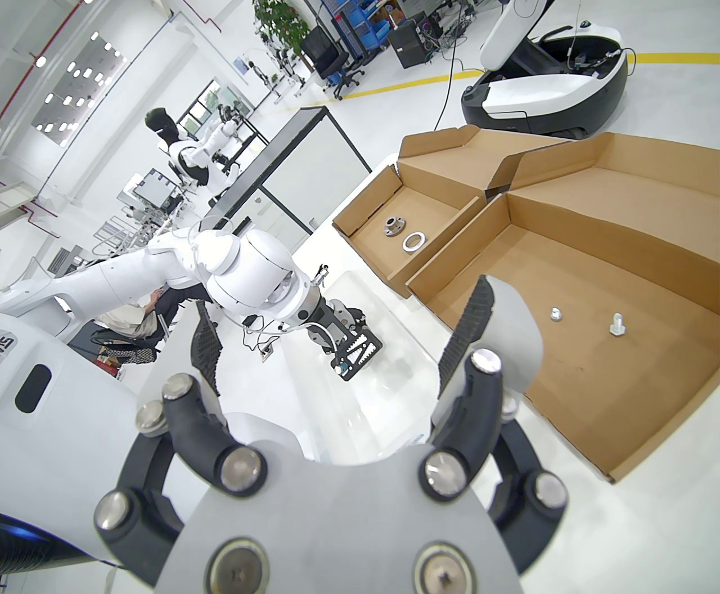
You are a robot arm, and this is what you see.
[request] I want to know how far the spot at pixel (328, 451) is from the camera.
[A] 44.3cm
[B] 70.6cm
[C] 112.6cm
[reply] A
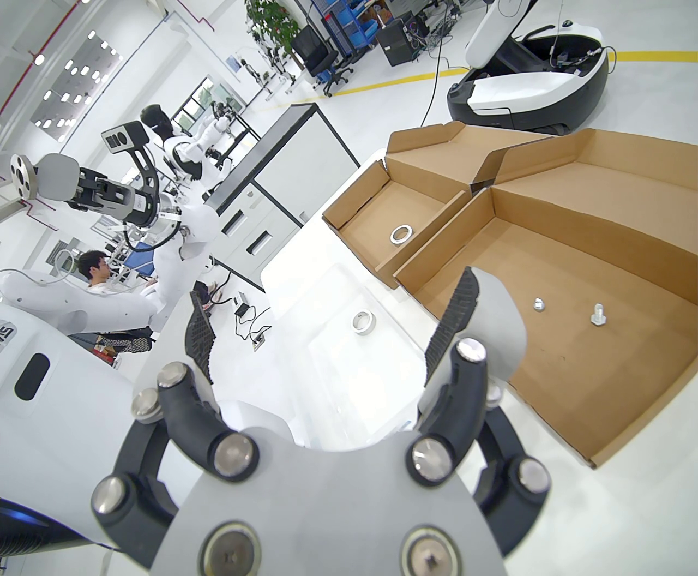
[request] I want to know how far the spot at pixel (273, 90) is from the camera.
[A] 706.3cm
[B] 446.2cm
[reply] B
